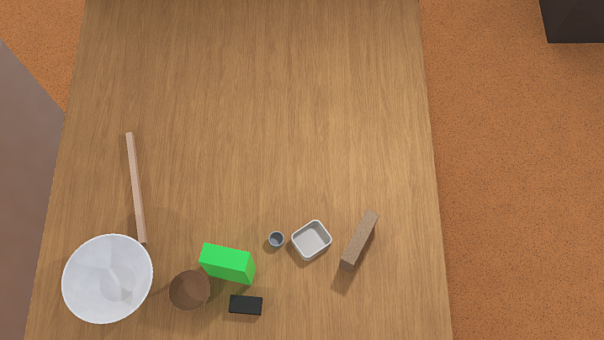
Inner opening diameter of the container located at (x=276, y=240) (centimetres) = 3
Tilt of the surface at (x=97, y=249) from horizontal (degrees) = 53
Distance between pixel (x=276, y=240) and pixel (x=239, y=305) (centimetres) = 15
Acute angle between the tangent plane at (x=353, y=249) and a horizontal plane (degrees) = 0
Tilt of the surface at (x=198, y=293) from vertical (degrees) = 90
